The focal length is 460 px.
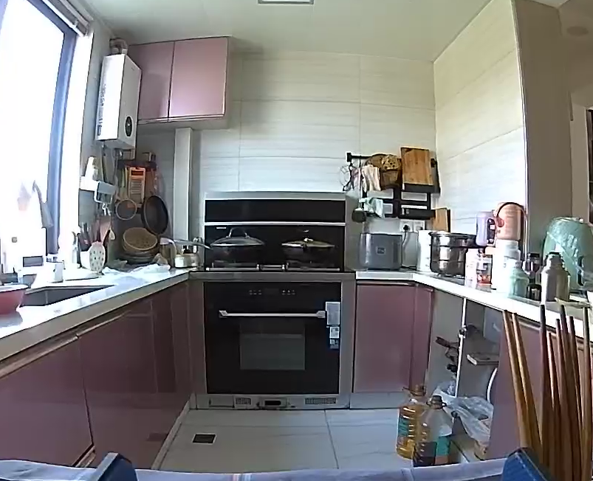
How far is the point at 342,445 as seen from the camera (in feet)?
6.47

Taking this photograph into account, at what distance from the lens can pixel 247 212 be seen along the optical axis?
2.82m

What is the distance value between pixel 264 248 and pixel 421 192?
1.12m

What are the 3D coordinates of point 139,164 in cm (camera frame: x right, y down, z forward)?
(-100.3, -51.8, 279.0)

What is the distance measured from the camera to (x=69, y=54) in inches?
85.24

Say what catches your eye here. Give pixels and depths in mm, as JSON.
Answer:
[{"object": "chopsticks", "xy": [562, 395], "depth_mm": 260}]

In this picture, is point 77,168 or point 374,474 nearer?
point 374,474

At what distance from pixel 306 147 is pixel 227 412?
1.73 metres

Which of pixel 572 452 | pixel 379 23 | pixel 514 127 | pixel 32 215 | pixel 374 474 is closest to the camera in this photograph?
pixel 572 452

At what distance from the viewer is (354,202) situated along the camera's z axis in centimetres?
292.8

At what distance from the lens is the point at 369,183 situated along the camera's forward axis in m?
2.92

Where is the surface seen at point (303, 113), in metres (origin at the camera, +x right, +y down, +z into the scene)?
(0.038, -0.855, 2.981)

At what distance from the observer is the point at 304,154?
297.6 centimetres

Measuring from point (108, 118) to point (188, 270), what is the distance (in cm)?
99.0

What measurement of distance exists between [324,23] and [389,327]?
183.5 cm

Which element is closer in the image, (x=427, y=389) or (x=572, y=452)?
(x=572, y=452)

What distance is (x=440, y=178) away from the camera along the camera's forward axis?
293.8 cm

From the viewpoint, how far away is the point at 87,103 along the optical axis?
87.96 inches
